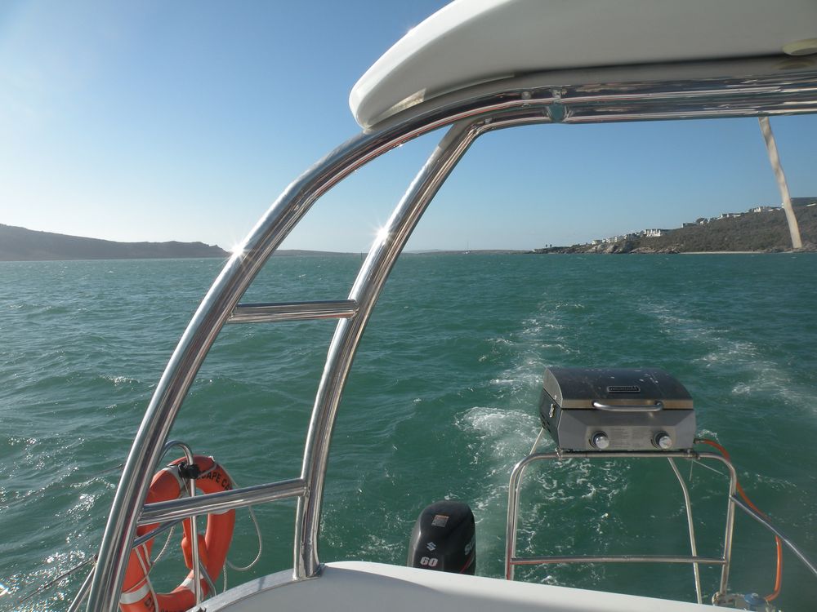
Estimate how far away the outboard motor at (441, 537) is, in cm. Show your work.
Edge pixels: (441, 500), (441, 571)
Real size ≈ 22.6 cm
Size in pixels = 571 - 500 = 71 px
Focal length ≈ 530 px
Depth = focal length × real size / size in pixels = 530 × 22.6 / 71 = 168.7 cm
